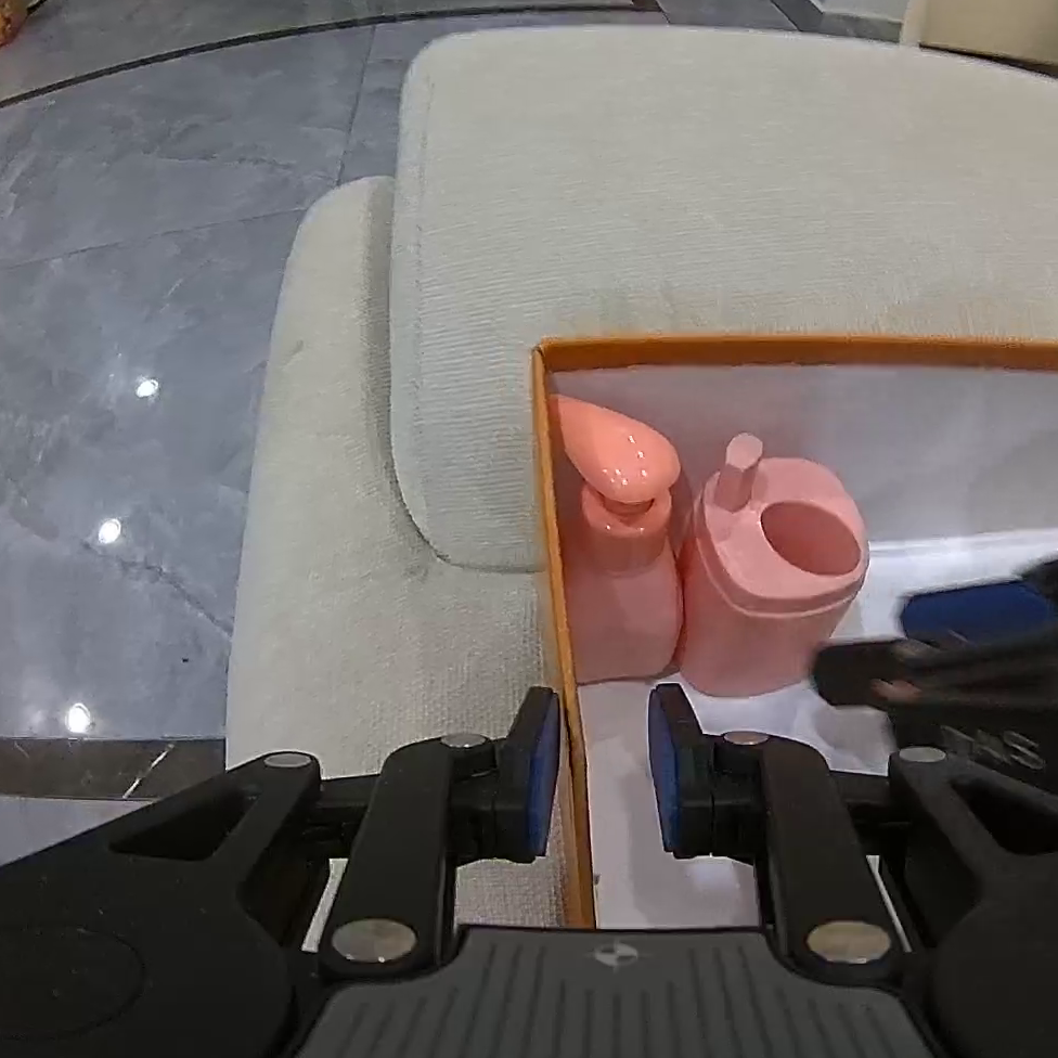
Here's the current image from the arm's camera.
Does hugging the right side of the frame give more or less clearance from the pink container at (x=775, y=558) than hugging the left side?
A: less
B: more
A
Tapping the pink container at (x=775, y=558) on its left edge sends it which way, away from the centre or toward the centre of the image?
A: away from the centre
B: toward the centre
A
